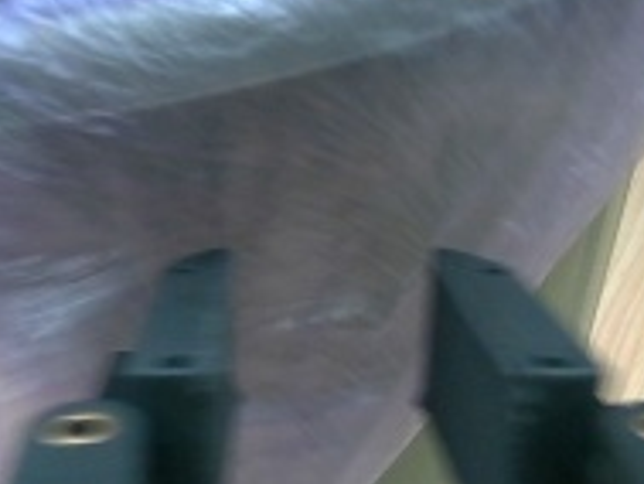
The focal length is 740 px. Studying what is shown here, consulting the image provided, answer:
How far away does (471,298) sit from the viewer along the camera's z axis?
0.302ft

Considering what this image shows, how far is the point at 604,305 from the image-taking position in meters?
0.316

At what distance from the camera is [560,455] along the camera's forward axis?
79 mm

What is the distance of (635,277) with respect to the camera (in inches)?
12.87

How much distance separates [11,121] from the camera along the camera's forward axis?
8.3 cm

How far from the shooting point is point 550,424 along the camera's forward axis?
77 mm

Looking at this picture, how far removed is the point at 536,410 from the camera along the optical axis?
0.077 meters
